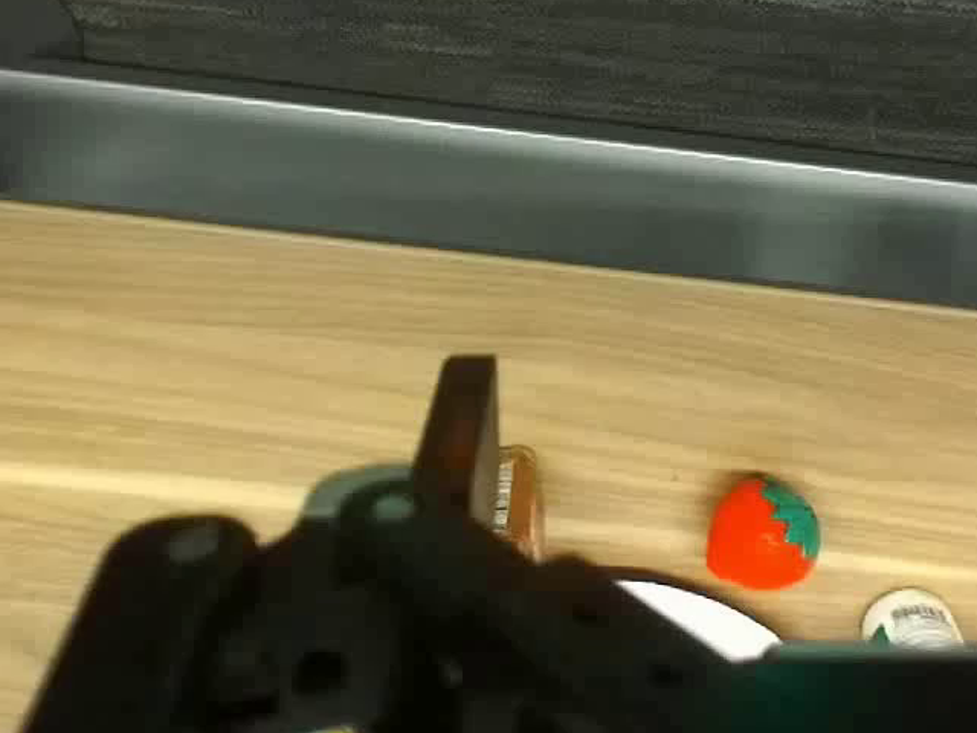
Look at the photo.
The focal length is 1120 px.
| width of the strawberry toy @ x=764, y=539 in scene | 1.8 in |
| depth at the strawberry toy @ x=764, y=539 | 18.1 in |
